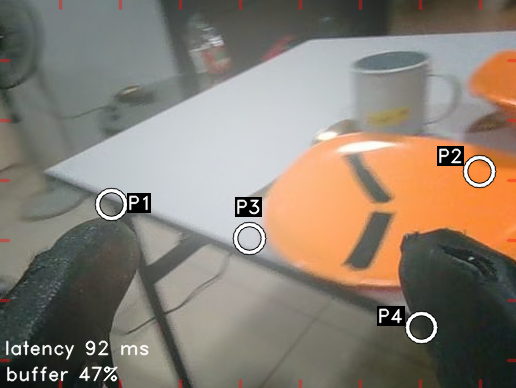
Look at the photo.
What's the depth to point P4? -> 9.1 cm
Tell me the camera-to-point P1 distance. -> 51.2 cm
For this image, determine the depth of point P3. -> 37.9 cm
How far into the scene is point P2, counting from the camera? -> 39.9 cm
